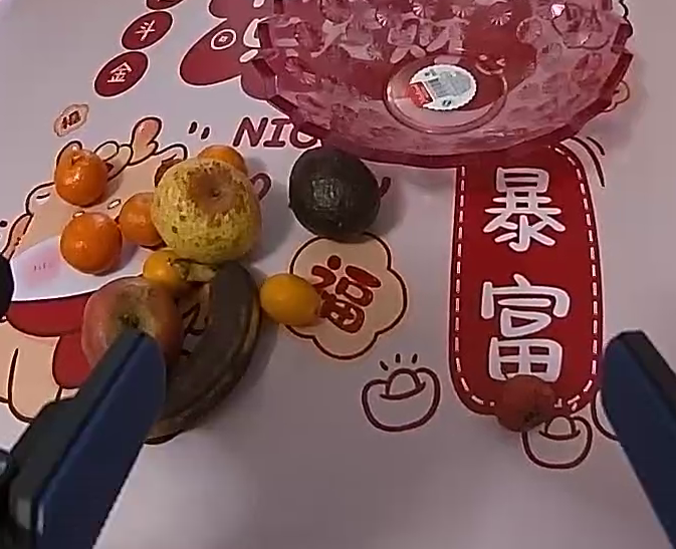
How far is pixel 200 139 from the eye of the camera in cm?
48.5

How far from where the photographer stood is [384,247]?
40.6 cm

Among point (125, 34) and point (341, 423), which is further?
point (125, 34)

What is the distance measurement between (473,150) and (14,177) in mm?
405

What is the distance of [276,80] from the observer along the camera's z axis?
406mm

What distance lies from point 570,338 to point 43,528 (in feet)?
1.082

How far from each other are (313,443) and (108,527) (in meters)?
0.138

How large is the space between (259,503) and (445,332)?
5.91 inches

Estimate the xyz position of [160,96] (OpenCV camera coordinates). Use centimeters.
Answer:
(-16.3, -15.5, 52.0)

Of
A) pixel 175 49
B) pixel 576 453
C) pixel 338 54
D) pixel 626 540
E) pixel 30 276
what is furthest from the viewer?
pixel 175 49

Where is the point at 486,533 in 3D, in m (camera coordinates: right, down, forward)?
(0.076, 0.143, 0.305)

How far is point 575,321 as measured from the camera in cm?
35.6

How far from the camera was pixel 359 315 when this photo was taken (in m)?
0.384

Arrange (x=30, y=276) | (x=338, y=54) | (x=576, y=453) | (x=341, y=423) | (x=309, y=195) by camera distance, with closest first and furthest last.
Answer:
(x=576, y=453) → (x=341, y=423) → (x=309, y=195) → (x=30, y=276) → (x=338, y=54)

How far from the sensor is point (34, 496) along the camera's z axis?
0.078 meters

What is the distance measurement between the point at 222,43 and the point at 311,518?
0.429 m

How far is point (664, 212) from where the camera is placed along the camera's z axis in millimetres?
382

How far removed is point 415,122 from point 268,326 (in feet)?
0.630

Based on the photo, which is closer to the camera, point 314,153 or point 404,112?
point 314,153

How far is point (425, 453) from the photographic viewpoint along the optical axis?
13.13 inches

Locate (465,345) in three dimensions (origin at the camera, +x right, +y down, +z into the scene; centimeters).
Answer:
(7.6, 4.4, 36.2)

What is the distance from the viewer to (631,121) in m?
0.426

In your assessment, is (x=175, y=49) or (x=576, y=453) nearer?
(x=576, y=453)
